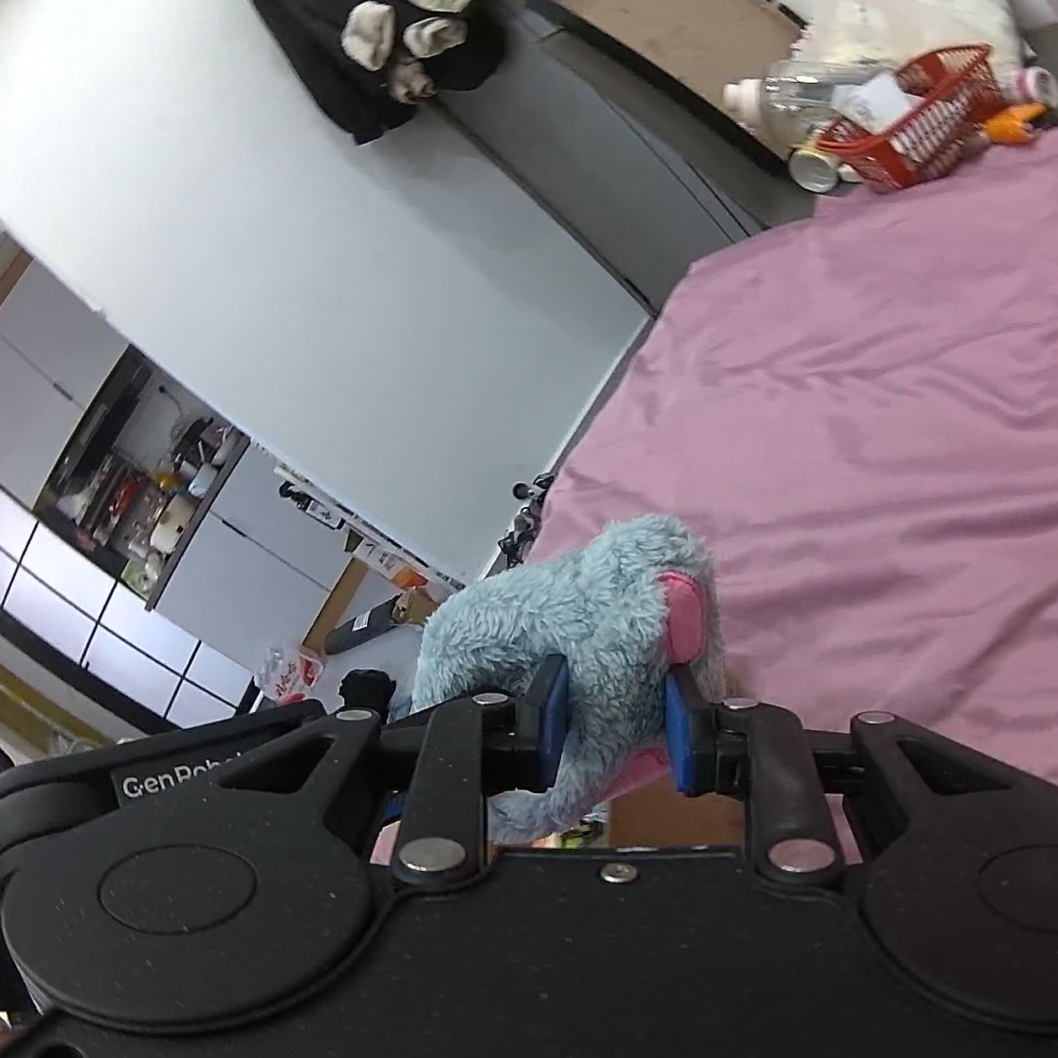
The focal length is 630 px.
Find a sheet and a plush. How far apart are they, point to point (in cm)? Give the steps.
Sheet: pixel (963, 429), depth ≈ 31.1 cm
Plush: pixel (631, 607), depth ≈ 13.4 cm
Offset in the image plane ≈ 20.2 cm
Depth offset = 31.1 − 13.4 = 17.7 cm
Distance = √(offset in the image plane² + depth offset²) = √(20.2² + 17.7²) = 26.9 cm
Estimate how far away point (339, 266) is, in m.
1.273
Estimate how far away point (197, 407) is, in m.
2.323
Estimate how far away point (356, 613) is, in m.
2.300
